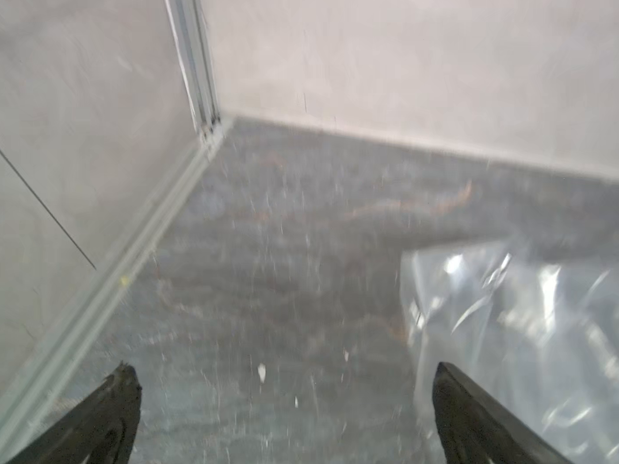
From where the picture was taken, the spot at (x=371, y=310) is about 276 mm away.
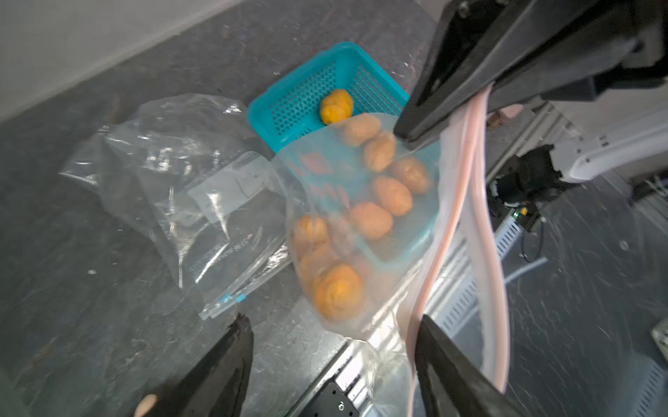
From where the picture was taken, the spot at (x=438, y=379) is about 82 mm away.
